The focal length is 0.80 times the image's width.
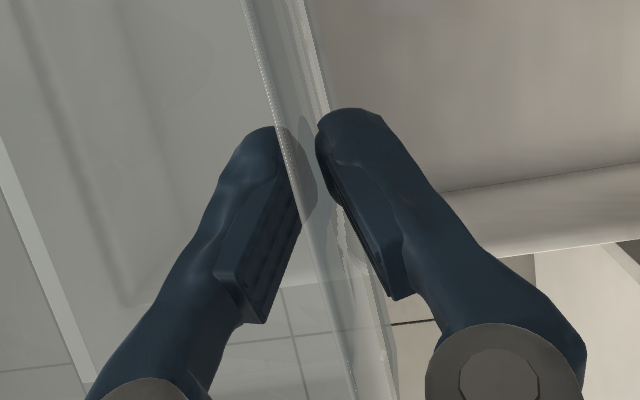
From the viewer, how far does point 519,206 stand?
460mm

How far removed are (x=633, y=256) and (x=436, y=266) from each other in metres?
0.42

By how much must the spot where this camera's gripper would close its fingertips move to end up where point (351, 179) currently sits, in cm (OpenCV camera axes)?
(0.7, 0.7, -2.3)

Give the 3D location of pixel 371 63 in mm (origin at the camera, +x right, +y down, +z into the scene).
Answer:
(49, -130, 493)

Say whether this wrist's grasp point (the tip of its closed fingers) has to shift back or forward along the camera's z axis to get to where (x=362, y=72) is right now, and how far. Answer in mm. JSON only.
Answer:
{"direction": "forward", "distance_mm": 374}

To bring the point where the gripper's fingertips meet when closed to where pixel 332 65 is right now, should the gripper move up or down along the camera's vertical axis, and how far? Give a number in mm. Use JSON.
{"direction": "up", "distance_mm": 118}

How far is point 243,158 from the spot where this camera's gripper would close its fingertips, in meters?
0.02

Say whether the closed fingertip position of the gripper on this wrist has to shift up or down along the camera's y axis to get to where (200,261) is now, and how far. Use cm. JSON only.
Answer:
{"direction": "down", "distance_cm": 2.2}

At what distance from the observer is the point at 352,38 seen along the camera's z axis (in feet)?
1.60

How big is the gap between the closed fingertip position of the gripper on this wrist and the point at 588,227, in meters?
0.35

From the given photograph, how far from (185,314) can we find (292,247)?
30 millimetres

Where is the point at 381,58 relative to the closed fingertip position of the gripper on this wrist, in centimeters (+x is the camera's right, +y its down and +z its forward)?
(5.9, -12.3, 36.9)

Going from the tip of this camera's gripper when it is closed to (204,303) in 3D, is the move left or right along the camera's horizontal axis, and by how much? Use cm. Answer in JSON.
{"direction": "left", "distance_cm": 1.9}

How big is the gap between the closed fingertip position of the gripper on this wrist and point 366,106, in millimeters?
396

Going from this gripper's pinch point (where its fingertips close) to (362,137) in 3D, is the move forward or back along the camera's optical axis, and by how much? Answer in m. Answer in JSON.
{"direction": "back", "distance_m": 0.018}

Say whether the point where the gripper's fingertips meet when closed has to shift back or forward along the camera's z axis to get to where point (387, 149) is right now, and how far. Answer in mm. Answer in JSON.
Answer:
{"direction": "back", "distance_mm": 20}

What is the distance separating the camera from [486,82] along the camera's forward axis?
49.0 centimetres

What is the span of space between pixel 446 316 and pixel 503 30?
1.503 ft

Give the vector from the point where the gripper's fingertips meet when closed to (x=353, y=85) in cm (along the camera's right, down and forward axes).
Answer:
(3.3, -10.0, 37.9)

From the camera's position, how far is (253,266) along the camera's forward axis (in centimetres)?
9.4
